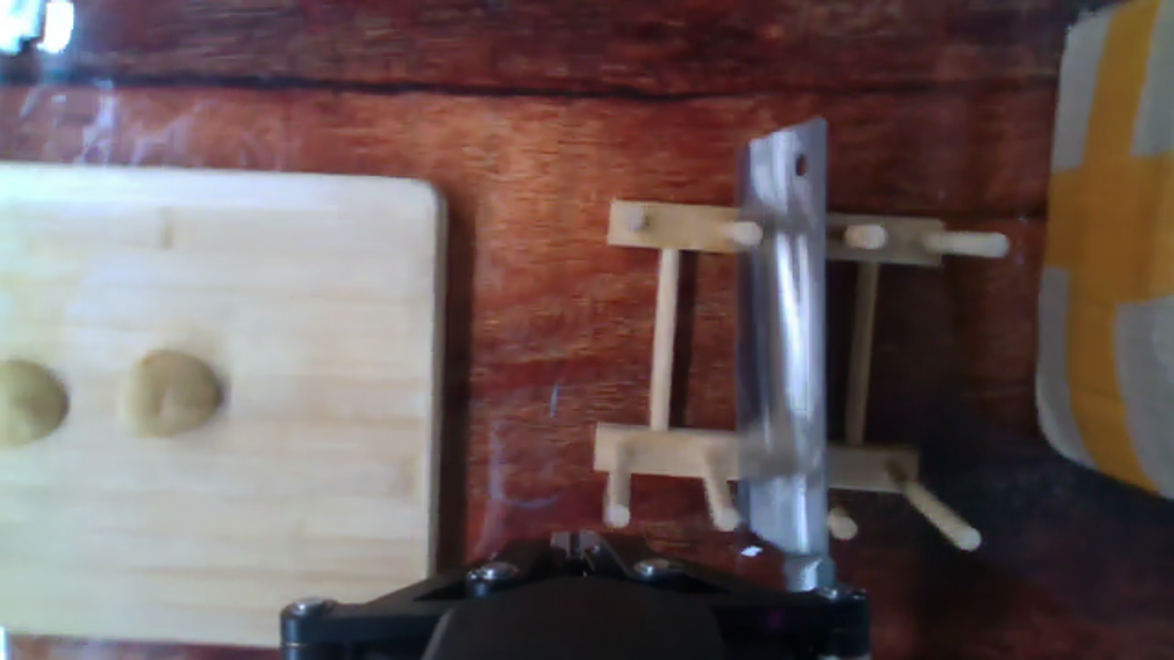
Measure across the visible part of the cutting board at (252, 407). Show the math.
Physical span ≈ 18.2 cm
Opposite edges: (70, 402), (437, 413)
Apparent span = √((437 - 70)² + (413 - 402)²) = 367 px
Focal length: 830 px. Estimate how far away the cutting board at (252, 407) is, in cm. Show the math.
Distance from the camera = focal length · physical span / apparent span = 830 · 18.2 / 367 = 41.2 cm
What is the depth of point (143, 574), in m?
0.421
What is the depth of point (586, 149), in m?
0.408
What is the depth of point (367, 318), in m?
0.403
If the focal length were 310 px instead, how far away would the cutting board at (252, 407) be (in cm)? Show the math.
Distance from the camera = focal length · physical span / apparent span = 310 · 18.2 / 367 = 15.4 cm
